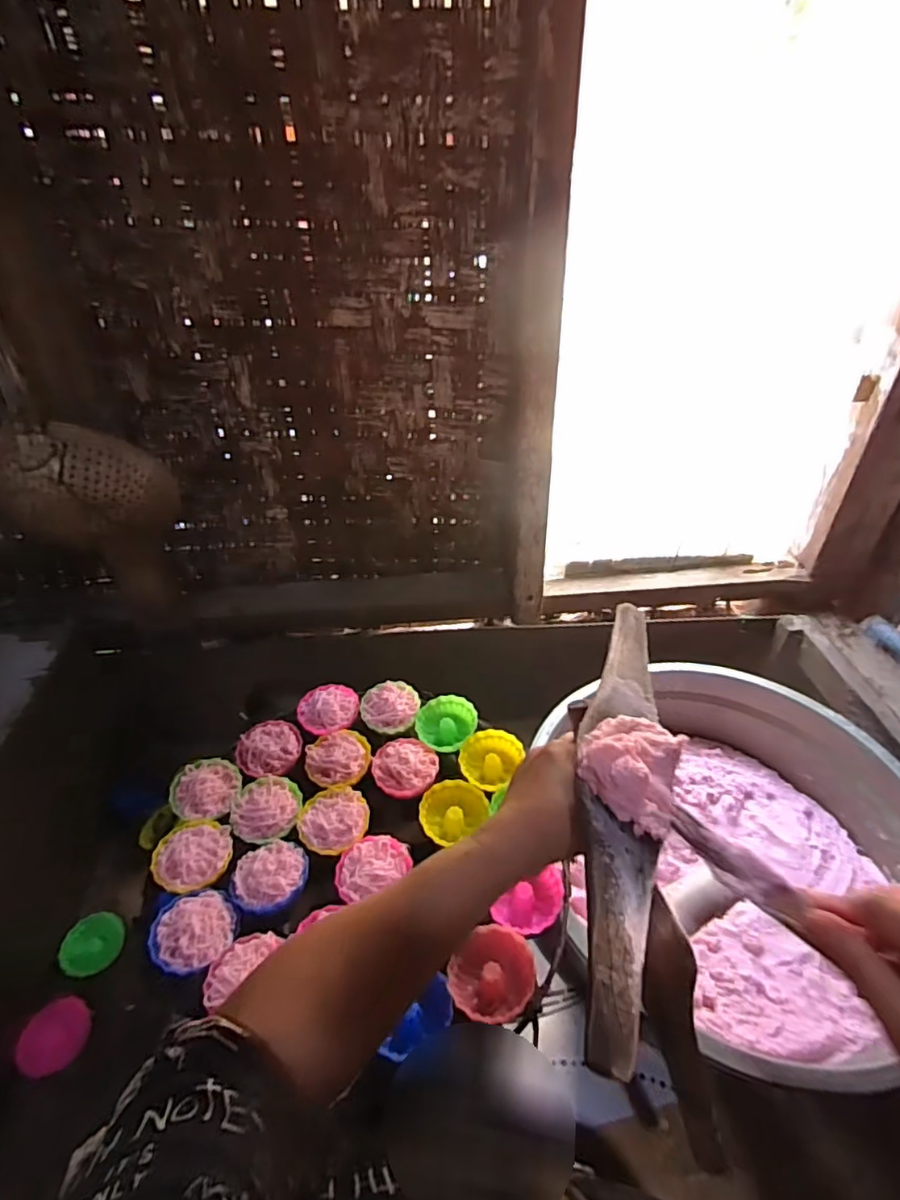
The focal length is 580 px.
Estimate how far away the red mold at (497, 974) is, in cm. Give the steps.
Endpoints: (492, 923), (492, 1025)
Physical span ≈ 7.4 cm
Span in pixels = 1025 − 923 = 102 px
Distance = focal length × physical span / span in pixels = 580 × 7.4 / 102 = 42.1 cm
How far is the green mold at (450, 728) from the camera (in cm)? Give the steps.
Endpoints: (413, 724), (478, 724)
Physical span ≈ 6.7 cm
Span in pixels = 478 − 413 = 65 px
Distance = focal length × physical span / span in pixels = 580 × 6.7 / 65 = 59.8 cm
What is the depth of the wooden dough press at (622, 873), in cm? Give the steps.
Endpoints: (616, 608), (625, 1082)
Physical span ≈ 27.9 cm
Span in pixels = √((625 − 616)² + (1082 − 608)²) = 474 px
Distance = focal length × physical span / span in pixels = 580 × 27.9 / 474 = 34.1 cm
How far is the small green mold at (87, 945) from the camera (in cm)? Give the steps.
Endpoints: (59, 945), (124, 945)
Physical span ≈ 7.0 cm
Span in pixels = 124 − 59 = 65 px
Distance = focal length × physical span / span in pixels = 580 × 7.0 / 65 = 62.5 cm
